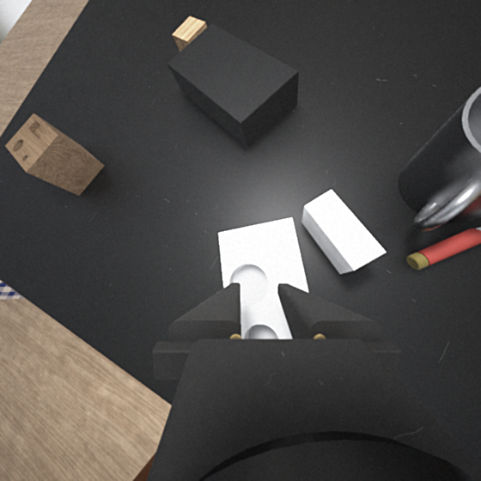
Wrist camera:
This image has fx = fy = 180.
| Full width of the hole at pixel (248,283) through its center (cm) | 4.1 |
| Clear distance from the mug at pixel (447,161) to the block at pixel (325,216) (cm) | 3.4 |
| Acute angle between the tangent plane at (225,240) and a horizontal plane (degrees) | 0 |
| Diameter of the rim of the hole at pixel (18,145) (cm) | 2.1 |
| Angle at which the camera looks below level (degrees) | 70 |
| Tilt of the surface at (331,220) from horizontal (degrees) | 0 |
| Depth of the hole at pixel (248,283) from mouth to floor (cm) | 1.5 |
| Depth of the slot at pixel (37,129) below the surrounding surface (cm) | 0.7 |
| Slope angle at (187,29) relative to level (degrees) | 0 |
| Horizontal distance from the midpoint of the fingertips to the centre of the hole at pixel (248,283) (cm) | 1.7 |
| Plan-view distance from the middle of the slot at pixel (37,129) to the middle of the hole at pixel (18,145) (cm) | 3.9 |
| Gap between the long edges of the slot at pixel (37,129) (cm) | 1.7 |
